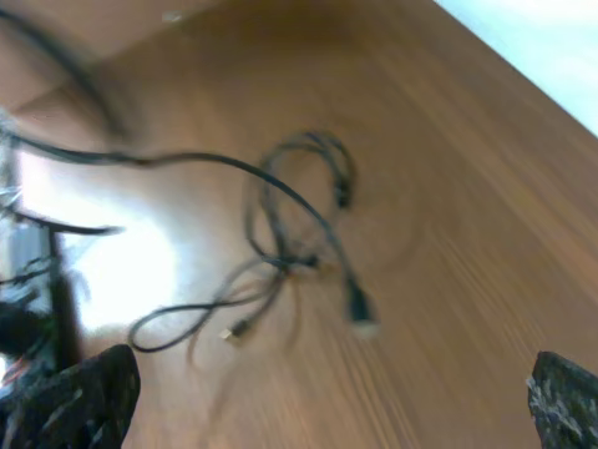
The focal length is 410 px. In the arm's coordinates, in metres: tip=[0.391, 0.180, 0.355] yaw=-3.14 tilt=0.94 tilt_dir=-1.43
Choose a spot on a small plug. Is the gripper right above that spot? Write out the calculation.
Small plug: pixel (364, 322)
Where the gripper would land: (407, 428)
Error right in the picture ≈ -0.042 m
Error up in the picture ≈ 0.111 m
Picture right, in the arm's axes = (cos(yaw), sin(yaw)) = (cos(-3.14), sin(-3.14)) = (-1.000, -0.002)
Picture up, in the arm's axes = (-sin(yaw), cos(yaw)) = (0.002, -1.000)
Move = error right × picture right + error up × picture up = -0.042 × (-1.000, -0.002) + 0.111 × (0.002, -1.000) = (0.042, -0.111) m
Target = tip + move = (0.391, 0.180) + (0.042, -0.111) = (0.433, 0.069) m
Distance to move = √(0.042² + (-0.111)²) = 0.119 m
Lined up (within 0.02 m)? 0.119 ≥ 0.02, so no
